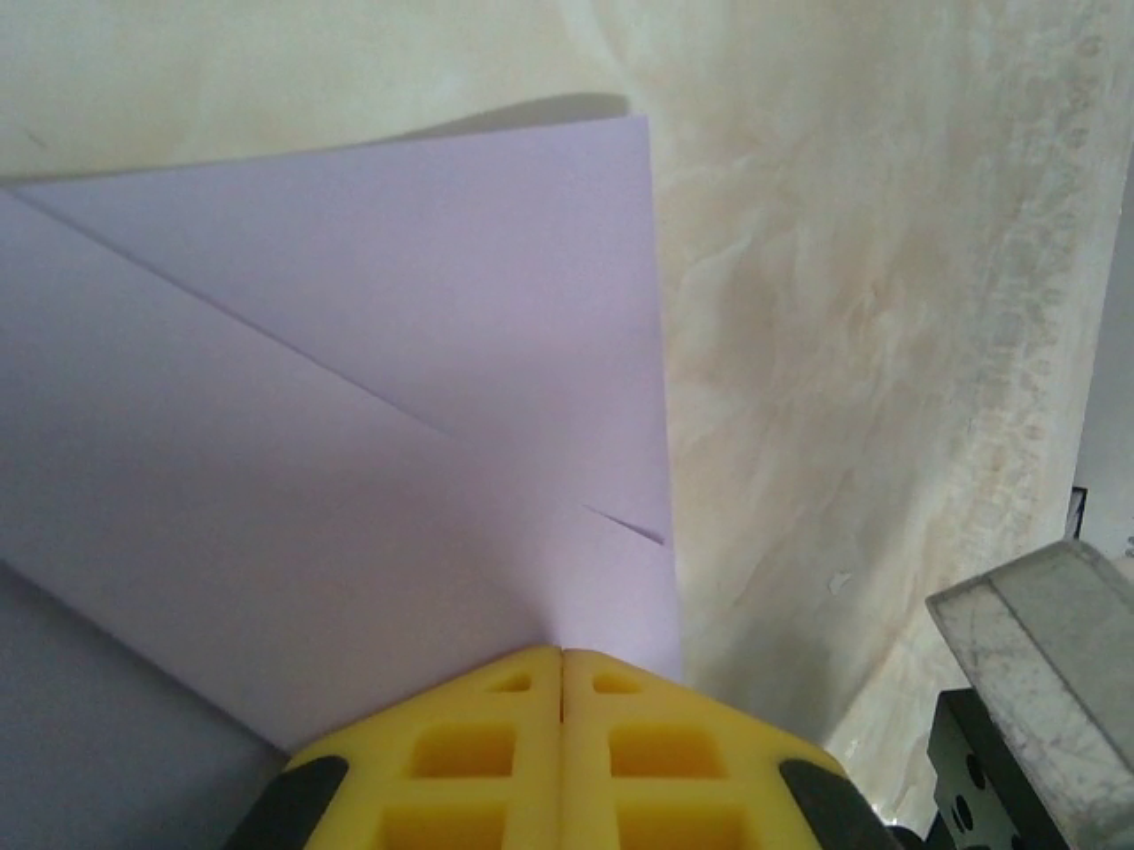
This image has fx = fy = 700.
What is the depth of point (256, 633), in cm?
6.4
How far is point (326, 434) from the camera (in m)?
0.066
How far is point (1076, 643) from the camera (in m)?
0.085
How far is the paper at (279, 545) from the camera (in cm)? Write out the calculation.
Physical size ~ 3.1 cm
Endpoints: (202, 695), (361, 388)
Size in pixels = sqrt((361 - 202)**2 + (695 - 388)**2) = 346 px
Distance from the camera = focal length * physical size / size in pixels = 700 * 3.1 / 346 = 6.3 cm
